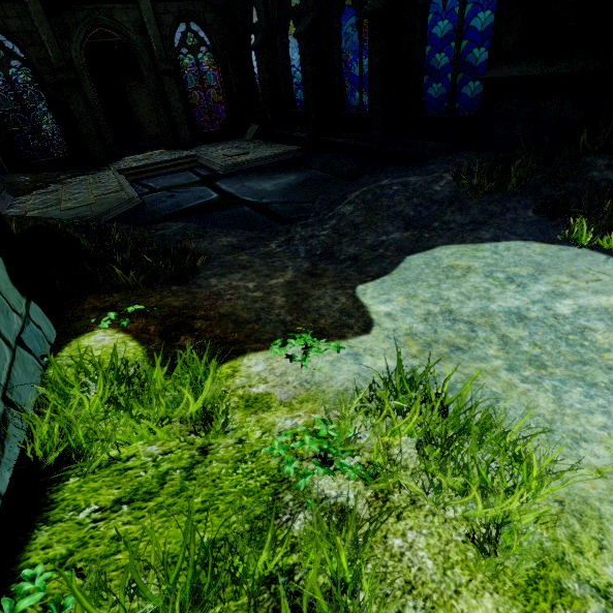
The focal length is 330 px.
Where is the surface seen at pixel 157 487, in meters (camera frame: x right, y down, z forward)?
(-0.69, 0.84, 1.57)

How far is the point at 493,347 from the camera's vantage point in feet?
9.75

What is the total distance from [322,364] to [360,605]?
163 cm

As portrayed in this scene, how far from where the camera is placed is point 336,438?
1.88m

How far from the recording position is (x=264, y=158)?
1134 centimetres

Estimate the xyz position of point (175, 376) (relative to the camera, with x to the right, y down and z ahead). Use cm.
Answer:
(-83, 44, 212)

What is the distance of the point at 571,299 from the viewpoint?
335cm

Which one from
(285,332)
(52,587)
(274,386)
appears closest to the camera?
(52,587)

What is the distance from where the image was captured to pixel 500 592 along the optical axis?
1222 mm

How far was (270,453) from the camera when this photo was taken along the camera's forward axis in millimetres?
1839

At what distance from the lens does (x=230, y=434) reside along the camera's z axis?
6.40ft

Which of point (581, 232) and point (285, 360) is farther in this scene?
point (581, 232)

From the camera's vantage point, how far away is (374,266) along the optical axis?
453 cm

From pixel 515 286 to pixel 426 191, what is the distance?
2850 millimetres

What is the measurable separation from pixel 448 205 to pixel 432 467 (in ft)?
15.6

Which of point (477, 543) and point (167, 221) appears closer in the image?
point (477, 543)

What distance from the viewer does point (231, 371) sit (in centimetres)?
255

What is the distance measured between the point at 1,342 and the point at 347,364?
2282mm

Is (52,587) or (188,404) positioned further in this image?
(188,404)

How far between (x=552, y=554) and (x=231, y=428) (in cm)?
157

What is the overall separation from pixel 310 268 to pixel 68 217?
6.59m

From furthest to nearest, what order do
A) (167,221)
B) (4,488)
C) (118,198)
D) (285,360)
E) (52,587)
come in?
1. (118,198)
2. (167,221)
3. (285,360)
4. (4,488)
5. (52,587)

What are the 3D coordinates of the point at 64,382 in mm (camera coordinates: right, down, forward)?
(-1532, 483, 2135)
